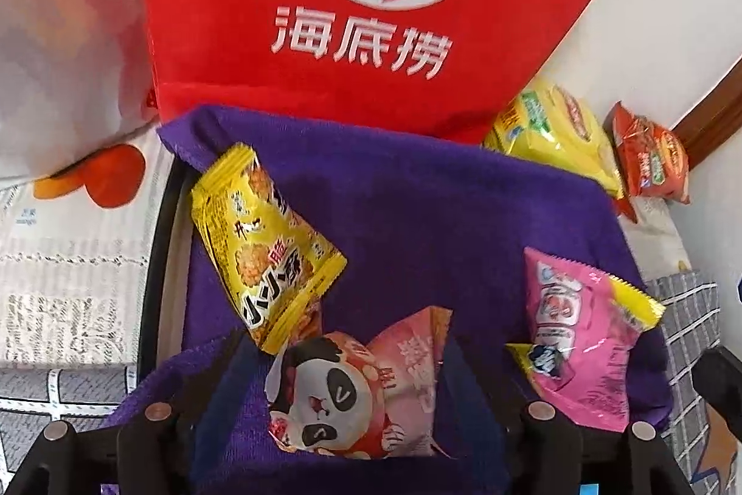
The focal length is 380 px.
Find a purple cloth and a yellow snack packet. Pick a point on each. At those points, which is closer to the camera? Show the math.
Purple cloth: at (432, 221), depth ≈ 23.7 cm
Yellow snack packet: at (276, 265), depth ≈ 15.8 cm
Depths: 15.8 < 23.7
Closer to the camera: yellow snack packet
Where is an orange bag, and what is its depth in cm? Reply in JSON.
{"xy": [654, 163], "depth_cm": 34.9}
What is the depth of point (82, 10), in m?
0.130
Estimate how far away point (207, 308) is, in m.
0.167
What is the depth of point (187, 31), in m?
0.154
